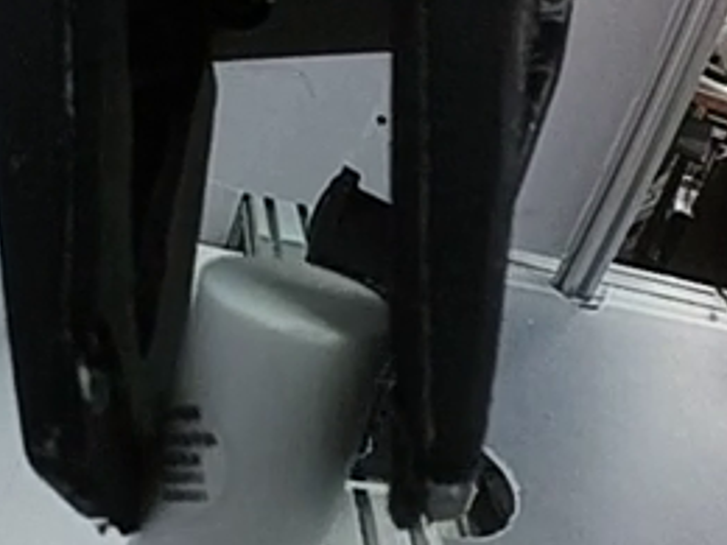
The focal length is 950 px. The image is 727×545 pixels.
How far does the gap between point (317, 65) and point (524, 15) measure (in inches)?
25.82

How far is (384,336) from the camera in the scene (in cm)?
7.3

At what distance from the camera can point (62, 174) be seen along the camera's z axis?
0.217 ft

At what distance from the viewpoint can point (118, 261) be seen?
72mm

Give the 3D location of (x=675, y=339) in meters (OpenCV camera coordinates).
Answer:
(0.285, 0.062, 0.840)

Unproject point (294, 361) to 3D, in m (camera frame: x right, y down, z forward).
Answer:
(-0.005, 0.007, 0.069)

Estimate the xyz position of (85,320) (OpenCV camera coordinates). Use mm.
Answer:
(-20, 4, 67)

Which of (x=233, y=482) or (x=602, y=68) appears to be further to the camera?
(x=602, y=68)

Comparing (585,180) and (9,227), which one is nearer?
(9,227)

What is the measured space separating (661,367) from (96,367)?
776mm

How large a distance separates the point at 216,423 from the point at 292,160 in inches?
26.96

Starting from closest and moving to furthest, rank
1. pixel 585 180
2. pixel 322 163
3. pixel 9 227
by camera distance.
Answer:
pixel 9 227 < pixel 322 163 < pixel 585 180

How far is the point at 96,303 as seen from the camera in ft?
0.221

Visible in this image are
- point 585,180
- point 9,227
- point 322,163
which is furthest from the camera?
point 585,180

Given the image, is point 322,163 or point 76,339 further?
point 322,163

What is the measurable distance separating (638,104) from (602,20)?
85mm

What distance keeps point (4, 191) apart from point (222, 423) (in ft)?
0.078

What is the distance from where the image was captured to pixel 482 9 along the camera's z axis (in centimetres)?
6.4

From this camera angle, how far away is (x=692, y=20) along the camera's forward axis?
2.414 feet

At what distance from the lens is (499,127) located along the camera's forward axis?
0.211 ft

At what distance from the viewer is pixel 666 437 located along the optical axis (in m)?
0.699

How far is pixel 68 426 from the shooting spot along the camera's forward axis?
0.065m
